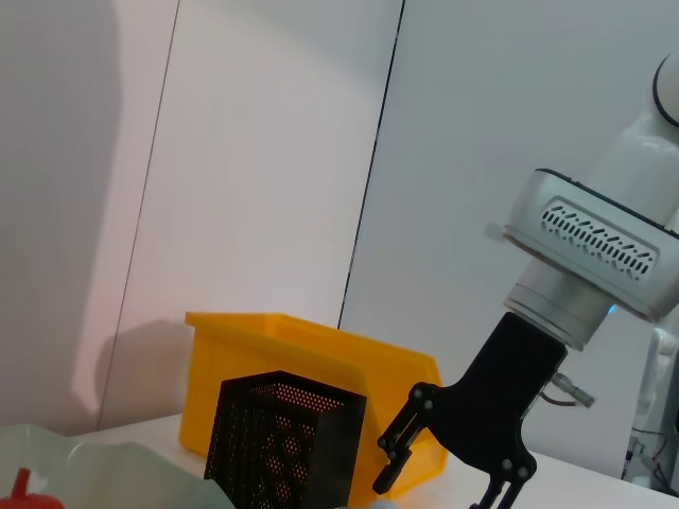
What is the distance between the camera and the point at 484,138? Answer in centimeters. ~88 cm
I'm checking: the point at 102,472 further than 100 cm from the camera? no
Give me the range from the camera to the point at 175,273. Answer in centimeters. ~65 cm
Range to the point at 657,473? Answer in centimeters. ~230 cm
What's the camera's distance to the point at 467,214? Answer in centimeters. ~88 cm
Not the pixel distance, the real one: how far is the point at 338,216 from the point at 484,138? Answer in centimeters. ~22 cm
